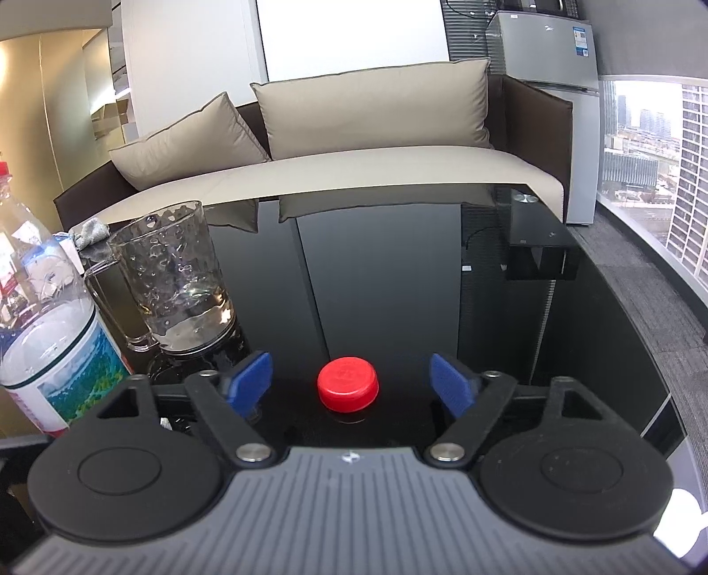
grip width for the red cap at <347, 384>: 35 millimeters
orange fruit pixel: no orange fruit in view
mug pixel: <174, 282>
